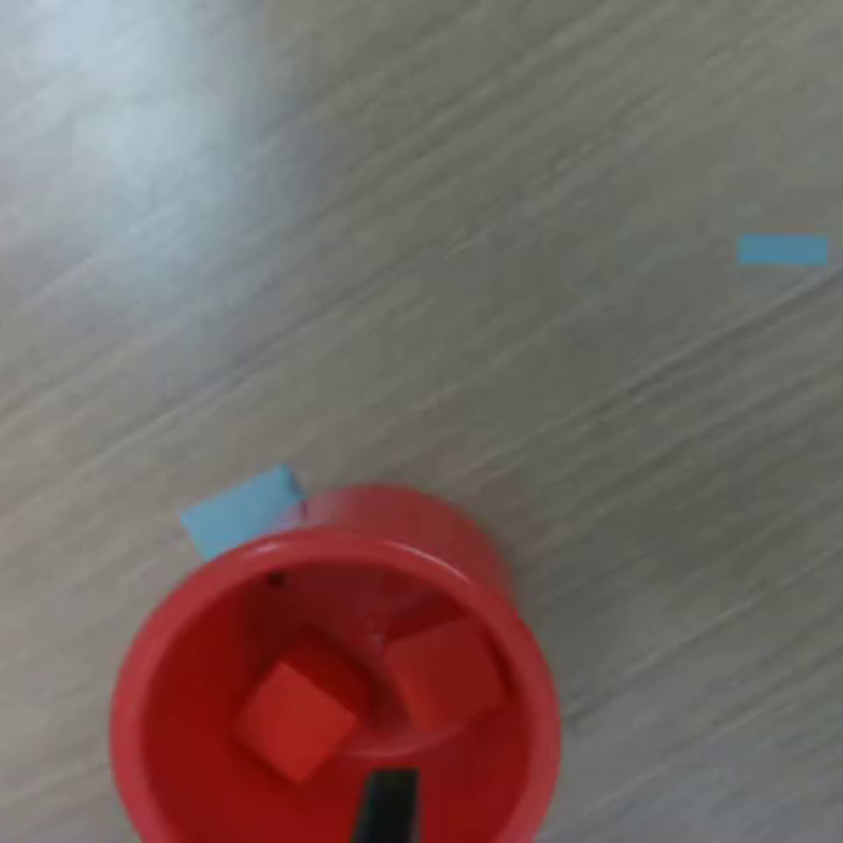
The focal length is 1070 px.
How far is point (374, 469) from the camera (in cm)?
29.4
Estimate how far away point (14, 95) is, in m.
0.273
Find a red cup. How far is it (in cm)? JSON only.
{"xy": [376, 557], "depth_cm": 22.2}
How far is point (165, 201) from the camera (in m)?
0.278
